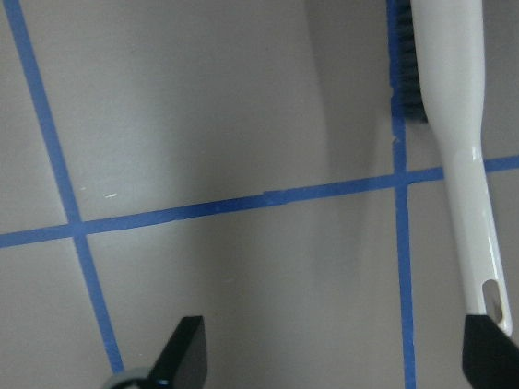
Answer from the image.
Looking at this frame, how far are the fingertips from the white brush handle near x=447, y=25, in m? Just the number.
0.178
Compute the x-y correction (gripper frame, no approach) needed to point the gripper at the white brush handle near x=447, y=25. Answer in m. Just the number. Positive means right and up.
(0.066, 0.127)
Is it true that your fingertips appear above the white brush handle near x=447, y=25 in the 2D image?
no
